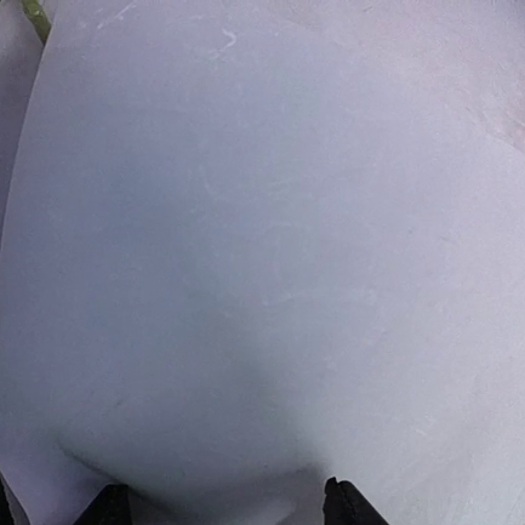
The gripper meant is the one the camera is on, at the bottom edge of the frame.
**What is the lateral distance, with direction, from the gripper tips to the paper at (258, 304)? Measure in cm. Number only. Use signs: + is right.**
0.8

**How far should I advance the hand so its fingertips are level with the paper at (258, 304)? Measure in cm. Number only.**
3.1

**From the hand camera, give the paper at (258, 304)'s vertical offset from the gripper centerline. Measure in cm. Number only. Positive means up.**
3.8

